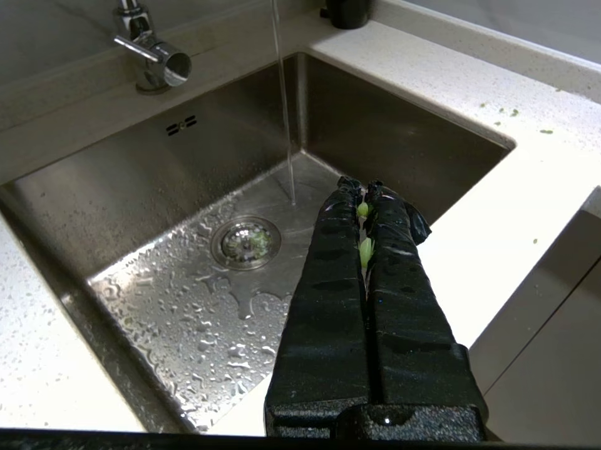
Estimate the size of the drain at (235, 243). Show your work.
True size ≈ 11.3 cm
Edge pixels: (211, 243), (280, 243)
Size in pixels = 280 - 211 = 69 px
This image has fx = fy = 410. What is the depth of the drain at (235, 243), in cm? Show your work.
Distance from the camera = focal length * true size / size in pixels = 410 * 11.3 / 69 = 67.1 cm
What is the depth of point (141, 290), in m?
0.599
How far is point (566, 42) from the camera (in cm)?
55.9
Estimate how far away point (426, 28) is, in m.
0.677
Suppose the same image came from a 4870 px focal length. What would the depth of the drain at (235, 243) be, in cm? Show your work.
Distance from the camera = focal length * true size / size in pixels = 4870 * 11.3 / 69 = 797.6 cm
